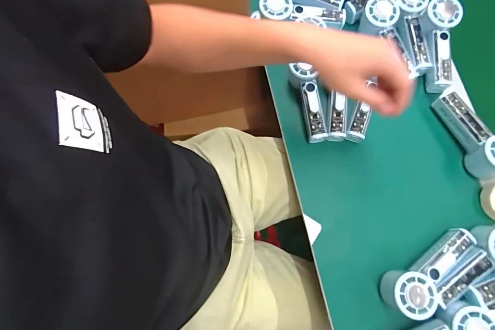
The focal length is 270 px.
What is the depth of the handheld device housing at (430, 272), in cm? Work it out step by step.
Edge pixels: (462, 228), (407, 317)
True size ≈ 15.2 cm
Size in pixels = sqrt((462 - 407)^2 + (317 - 228)^2) = 105 px
Distance = focal length * true size / size in pixels = 270 * 15.2 / 105 = 39.1 cm
